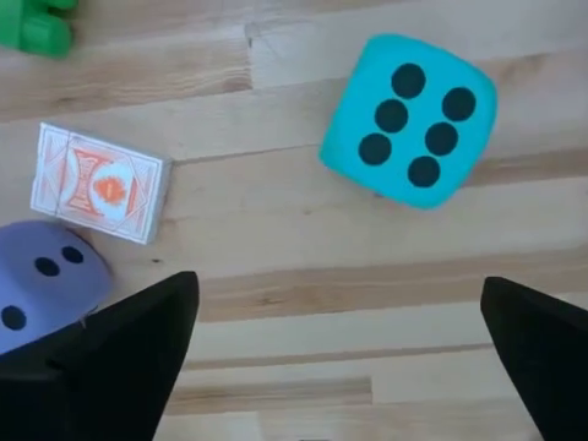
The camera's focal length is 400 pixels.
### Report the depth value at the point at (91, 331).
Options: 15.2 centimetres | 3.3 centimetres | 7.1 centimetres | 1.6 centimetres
7.1 centimetres

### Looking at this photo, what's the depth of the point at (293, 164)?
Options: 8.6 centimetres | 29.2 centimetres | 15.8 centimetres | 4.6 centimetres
29.2 centimetres

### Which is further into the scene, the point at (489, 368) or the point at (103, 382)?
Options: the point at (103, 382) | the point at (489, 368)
the point at (489, 368)

